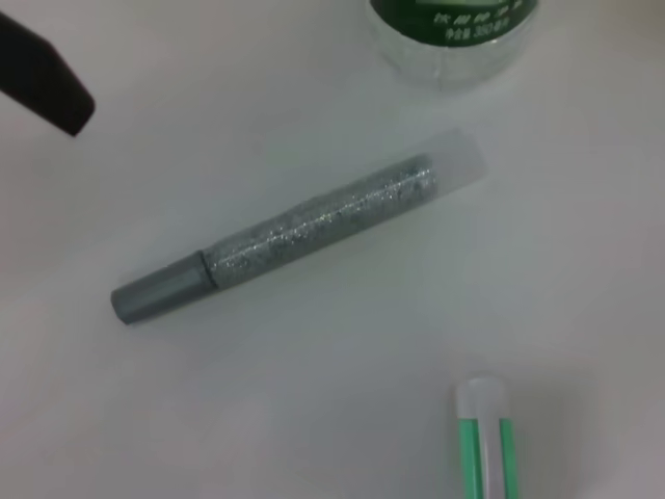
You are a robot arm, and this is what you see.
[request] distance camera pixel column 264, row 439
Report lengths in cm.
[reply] Roughly 20.0 centimetres
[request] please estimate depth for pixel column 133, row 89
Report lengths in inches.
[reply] Roughly 9.2 inches
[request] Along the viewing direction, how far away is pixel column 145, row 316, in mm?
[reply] Roughly 203 millimetres
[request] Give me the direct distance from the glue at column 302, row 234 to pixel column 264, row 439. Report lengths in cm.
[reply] Roughly 6.6 centimetres
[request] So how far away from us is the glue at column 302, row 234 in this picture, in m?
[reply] Roughly 0.204 metres
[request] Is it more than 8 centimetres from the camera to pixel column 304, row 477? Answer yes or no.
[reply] Yes
